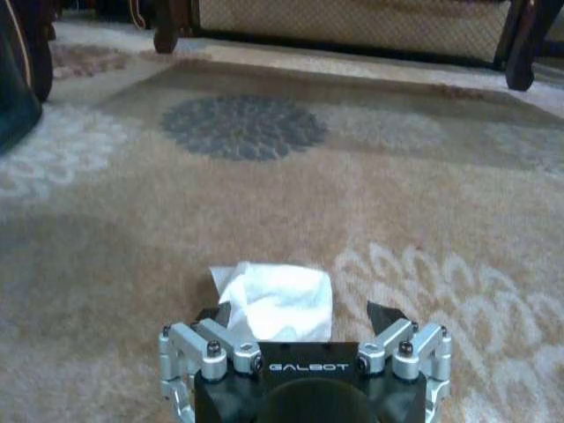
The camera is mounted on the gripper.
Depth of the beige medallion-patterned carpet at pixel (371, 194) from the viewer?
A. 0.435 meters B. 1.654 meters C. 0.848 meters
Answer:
A
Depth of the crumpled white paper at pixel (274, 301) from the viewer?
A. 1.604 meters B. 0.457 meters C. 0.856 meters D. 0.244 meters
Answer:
D
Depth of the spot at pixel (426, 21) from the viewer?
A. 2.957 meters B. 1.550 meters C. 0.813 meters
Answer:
B
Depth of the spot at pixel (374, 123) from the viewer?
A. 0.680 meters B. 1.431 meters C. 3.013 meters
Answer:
A
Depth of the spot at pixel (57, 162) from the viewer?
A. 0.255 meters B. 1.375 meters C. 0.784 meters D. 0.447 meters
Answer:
D
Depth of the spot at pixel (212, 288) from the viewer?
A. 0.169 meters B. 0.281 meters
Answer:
B
